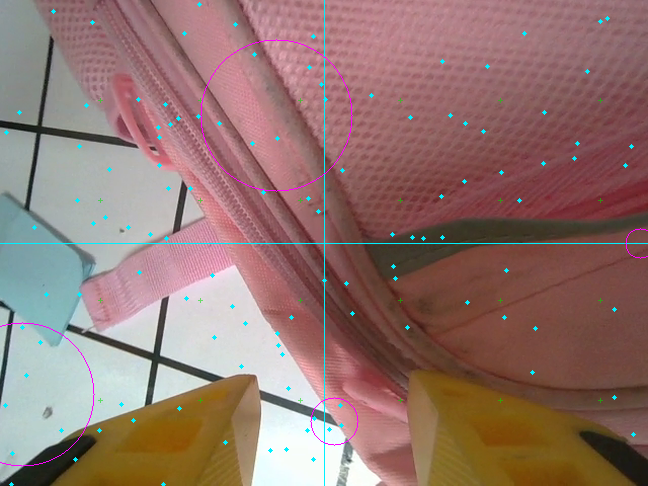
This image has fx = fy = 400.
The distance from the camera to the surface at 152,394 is 19.4 centimetres.
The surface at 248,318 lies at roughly 17.8 centimetres from the camera.
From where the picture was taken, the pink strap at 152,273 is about 19.4 centimetres away.
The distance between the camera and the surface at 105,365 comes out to 20.3 centimetres.
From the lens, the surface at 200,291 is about 18.5 centimetres away.
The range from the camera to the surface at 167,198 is 19.1 centimetres.
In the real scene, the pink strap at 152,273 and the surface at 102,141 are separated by 7.4 centimetres, point to point.
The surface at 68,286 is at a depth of 21.1 centimetres.
